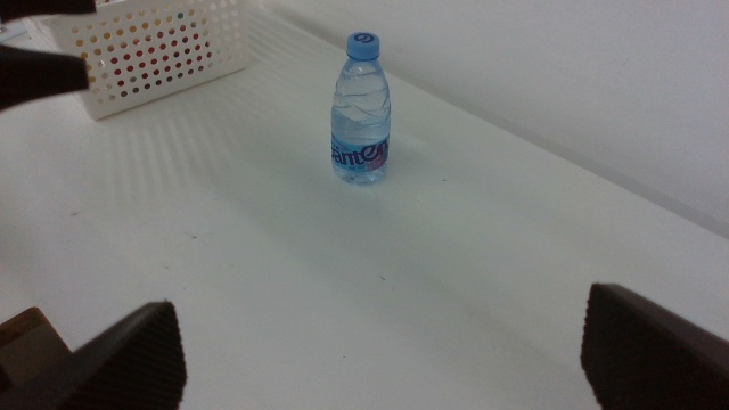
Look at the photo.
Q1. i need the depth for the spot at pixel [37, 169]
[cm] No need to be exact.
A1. 58 centimetres.

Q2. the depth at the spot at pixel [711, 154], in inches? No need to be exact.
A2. 23 inches.

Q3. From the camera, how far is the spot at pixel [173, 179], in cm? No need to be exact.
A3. 58 centimetres.

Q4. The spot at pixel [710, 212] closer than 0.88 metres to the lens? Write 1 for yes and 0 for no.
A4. 1

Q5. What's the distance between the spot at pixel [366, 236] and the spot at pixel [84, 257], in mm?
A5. 272 millimetres.

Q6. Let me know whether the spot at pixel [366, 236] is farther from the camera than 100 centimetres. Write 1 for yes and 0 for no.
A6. 0

